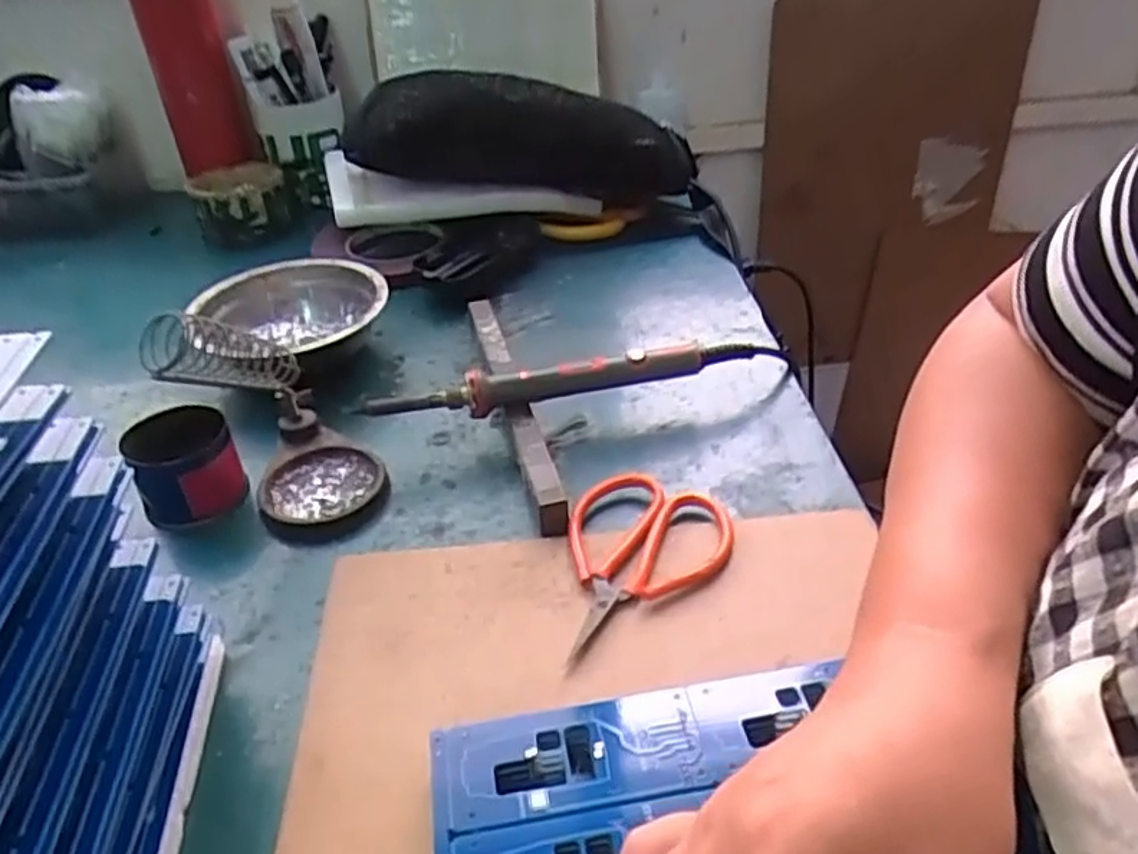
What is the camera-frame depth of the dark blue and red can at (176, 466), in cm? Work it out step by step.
Opposite edges: (164, 410), (204, 522)
Real span across the view ≈ 6.3 cm
Apparent span = √((204 − 164)² + (522 − 410)²) = 119 px
Focal length ≈ 830 px
Distance from the camera = focal length × real span ÷ apparent span = 830 × 6.3 ÷ 119 = 43.9 cm
